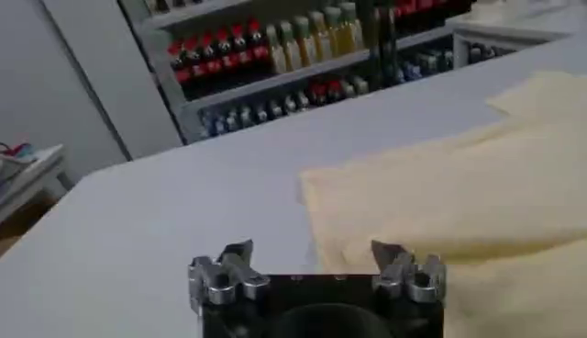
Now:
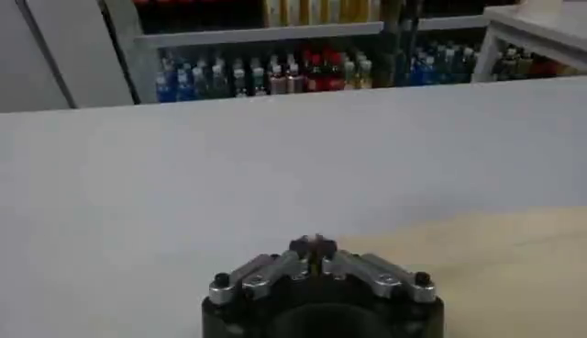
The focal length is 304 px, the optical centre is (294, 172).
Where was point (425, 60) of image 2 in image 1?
[412, 70]
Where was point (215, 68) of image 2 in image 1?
[243, 115]
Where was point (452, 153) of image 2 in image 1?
[392, 123]
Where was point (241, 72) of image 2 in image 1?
[264, 113]
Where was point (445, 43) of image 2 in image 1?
[427, 52]
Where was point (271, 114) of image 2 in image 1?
[284, 127]
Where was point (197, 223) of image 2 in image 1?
[252, 182]
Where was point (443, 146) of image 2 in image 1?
[388, 121]
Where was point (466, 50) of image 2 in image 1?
[447, 53]
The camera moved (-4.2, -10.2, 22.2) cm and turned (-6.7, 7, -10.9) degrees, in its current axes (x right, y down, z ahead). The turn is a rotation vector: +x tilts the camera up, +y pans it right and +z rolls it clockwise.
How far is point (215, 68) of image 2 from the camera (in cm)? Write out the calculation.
In image 1: (243, 115)
Lens distortion: small
With the camera's turn undone = (243, 115) rotated by (6.7, -7, 10.9) degrees = (218, 62)
Parallax in y = 62 - 68 = -6 px, too small to triangulate
Depth ≈ 115.5 cm
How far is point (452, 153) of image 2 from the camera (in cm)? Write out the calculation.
In image 1: (392, 123)
Lens distortion: small
With the camera's turn undone = (392, 123) rotated by (6.7, -7, 10.9) degrees = (365, 104)
Parallax in x = 365 - 452 = -87 px
Pixels from centre = 365 - 294 = 71 px
Depth = (focal length × move right - pixels from centre × move ahead) / parallax = (304 × (-4.2) - 71 × 22.2) / (-87) = (-1276.8 - 1576.2) / (-87) = -2853 / (-87) = 32.8 cm
